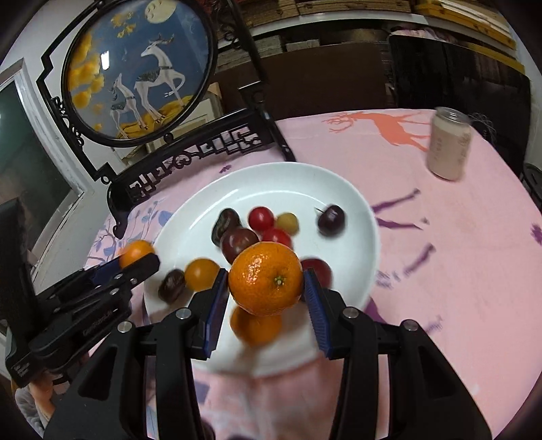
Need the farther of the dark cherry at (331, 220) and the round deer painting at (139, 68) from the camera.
Probably the round deer painting.
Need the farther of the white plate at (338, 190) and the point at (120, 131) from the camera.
Probably the point at (120, 131).
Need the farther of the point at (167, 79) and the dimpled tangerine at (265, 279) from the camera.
Probably the point at (167, 79).
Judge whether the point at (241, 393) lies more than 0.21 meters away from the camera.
nope
